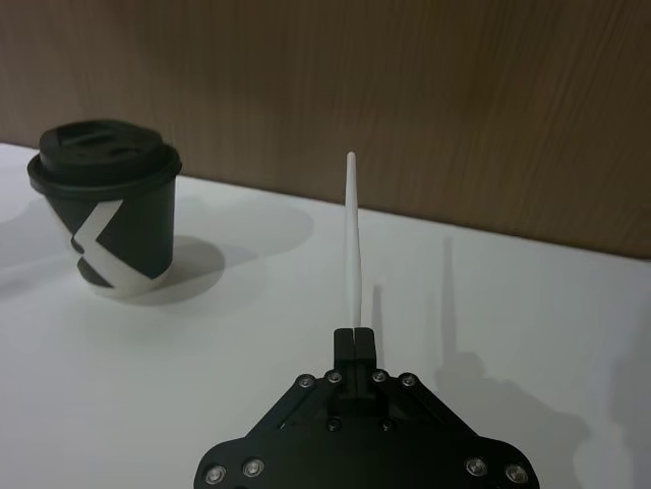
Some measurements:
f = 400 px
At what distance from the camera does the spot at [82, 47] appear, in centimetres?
41.3cm
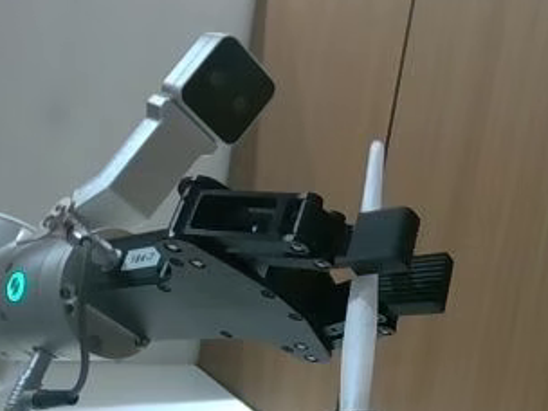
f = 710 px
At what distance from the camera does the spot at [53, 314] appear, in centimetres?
28.8cm
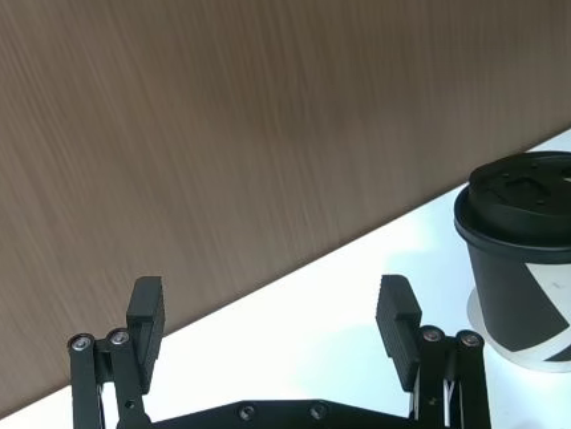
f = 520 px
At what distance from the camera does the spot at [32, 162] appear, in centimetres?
33.0cm
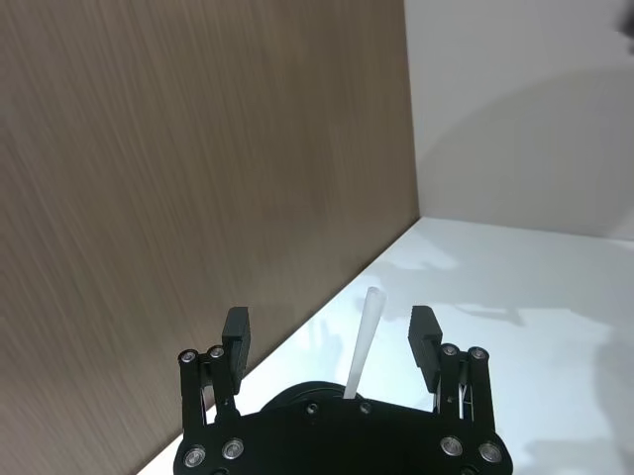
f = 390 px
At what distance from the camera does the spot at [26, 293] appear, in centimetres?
27.4cm
